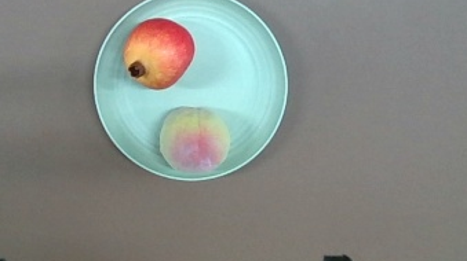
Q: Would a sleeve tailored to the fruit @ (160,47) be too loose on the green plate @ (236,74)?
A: No
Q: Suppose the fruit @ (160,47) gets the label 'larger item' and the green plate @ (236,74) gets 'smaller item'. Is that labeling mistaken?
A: Yes
